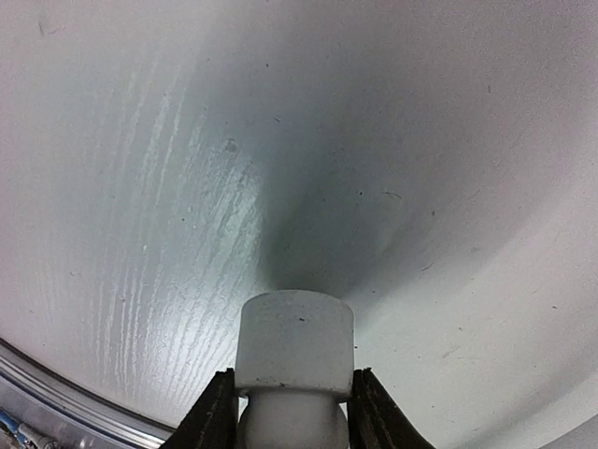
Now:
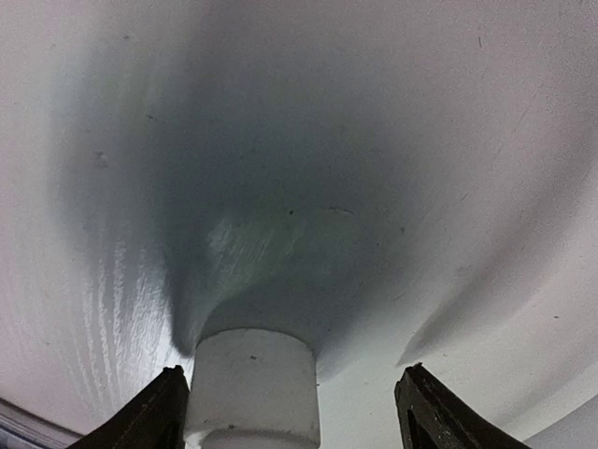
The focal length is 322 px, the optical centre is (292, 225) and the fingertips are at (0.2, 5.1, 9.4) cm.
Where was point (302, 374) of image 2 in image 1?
[344, 335]
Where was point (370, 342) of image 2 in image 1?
[403, 306]
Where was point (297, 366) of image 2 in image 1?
[340, 327]
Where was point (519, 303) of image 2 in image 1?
[520, 286]
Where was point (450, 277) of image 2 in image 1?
[466, 254]
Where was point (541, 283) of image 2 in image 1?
[538, 271]
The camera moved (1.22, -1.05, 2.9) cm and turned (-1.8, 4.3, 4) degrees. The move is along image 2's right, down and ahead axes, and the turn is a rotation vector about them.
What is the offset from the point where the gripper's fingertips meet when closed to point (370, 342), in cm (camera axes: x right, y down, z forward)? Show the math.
In image 1: (403, 306)
Lens distortion: small
Corrected for the turn = (403, 306) rotated by (1.8, -4.3, -4) degrees = (381, 287)
Parallax in y = 287 - 342 = -55 px
Pixels from centre = 287 - 225 = 62 px
Depth = (focal length * move down - pixels from centre * move ahead) / parallax = (322 * (-1.05) - 62 * 2.9) / (-55) = (-338.1 - 179.8) / (-55) = -517.9 / (-55) = 9.4 cm
Right of the camera ~ 2.4 cm
Down from the camera ~ 3.7 cm
Offset = (right, down, depth) - fingertips = (2.4, 3.7, 9.4) - (0.2, 5.1, 9.4) = (2.2, -1.4, 0.0) cm
Between the fingers? maybe
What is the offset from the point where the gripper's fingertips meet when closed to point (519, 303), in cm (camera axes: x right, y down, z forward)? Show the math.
In image 1: (520, 286)
Lens distortion: too large to triangulate
Estimated depth ~ 8.7 cm
Right of the camera ~ 7.6 cm
Down from the camera ~ 2.6 cm
Offset = (right, down, depth) - fingertips = (7.6, 2.6, 8.7) - (0.2, 5.1, 9.4) = (7.4, -2.5, -0.7) cm
Between the fingers? no
